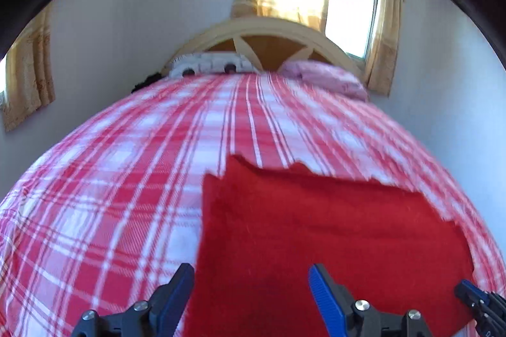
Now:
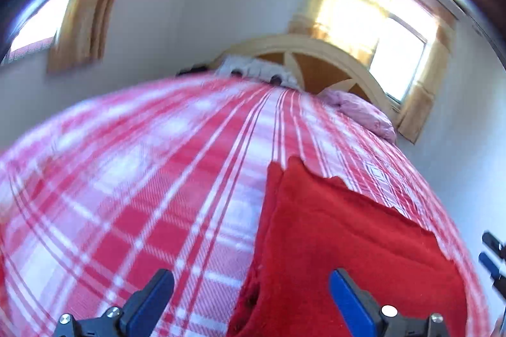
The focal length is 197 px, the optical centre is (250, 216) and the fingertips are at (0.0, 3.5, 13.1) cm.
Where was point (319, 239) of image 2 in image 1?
[267, 257]
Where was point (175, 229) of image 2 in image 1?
[122, 277]
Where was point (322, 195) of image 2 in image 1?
[270, 194]
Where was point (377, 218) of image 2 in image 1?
[348, 199]
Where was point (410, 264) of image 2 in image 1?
[395, 244]
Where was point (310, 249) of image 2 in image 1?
[256, 274]
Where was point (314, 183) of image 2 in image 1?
[259, 181]
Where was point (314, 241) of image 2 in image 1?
[261, 262]
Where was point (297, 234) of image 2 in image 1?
[236, 260]
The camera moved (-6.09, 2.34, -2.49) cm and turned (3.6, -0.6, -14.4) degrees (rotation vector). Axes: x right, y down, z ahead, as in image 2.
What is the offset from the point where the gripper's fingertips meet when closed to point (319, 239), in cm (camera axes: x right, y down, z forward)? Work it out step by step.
In image 1: (267, 257)
Lens distortion: small
With the camera's turn undone = (267, 257) rotated by (-3.6, 0.6, 14.4) degrees = (257, 273)
Parallax in x = 257 - 319 = -62 px
Pixels from centre = 257 - 250 = 7 px
Depth = (focal length * move right - pixels from centre * move ahead) / parallax = (197 * (-6.09) - 7 * (-2.49)) / (-62) = (-1199.73 - (-17.43)) / (-62) = -1182.3 / (-62) = 19.1 cm
Right of the camera ≈ 7.0 cm
Down from the camera ≈ 2.4 cm
Offset = (right, down, depth) - fingertips = (7.0, 2.4, 19.1) - (0.0, 3.5, 13.1) = (7.0, -1.1, 6.0) cm
Would the fingertips close on that exact spot? no
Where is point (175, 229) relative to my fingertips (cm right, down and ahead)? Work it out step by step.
In image 1: (122, 277)
Lens distortion: too large to triangulate
Estimated depth ≈ 17.2 cm
Right of the camera ≈ -7.0 cm
Down from the camera ≈ 1.2 cm
Offset = (right, down, depth) - fingertips = (-7.0, 1.2, 17.2) - (0.0, 3.5, 13.1) = (-7.0, -2.3, 4.1) cm
Would the fingertips close on that exact spot? no
